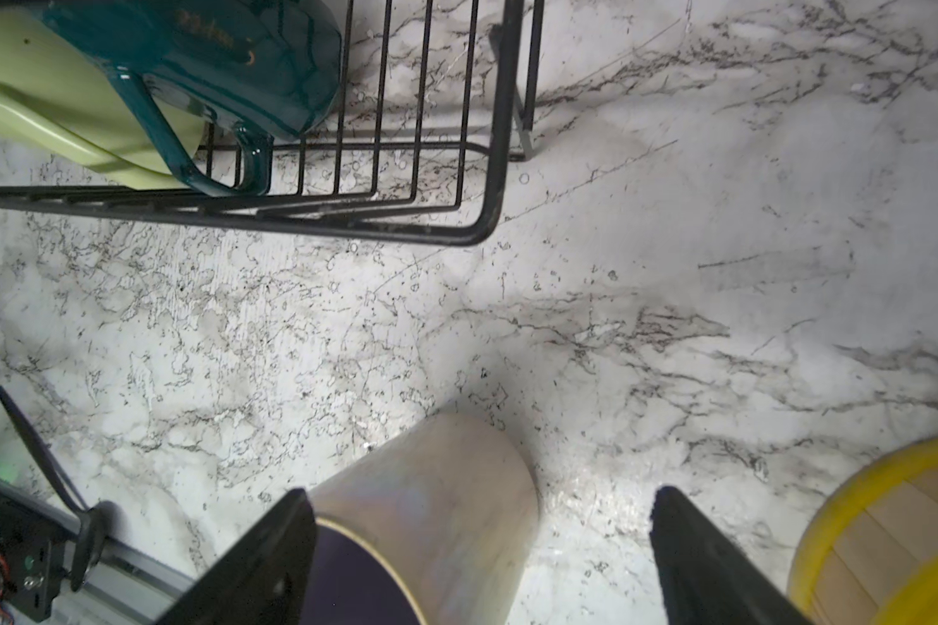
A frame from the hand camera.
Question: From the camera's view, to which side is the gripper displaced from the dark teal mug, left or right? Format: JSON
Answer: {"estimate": "right"}

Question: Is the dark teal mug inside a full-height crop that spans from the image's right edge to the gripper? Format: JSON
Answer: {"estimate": "no"}

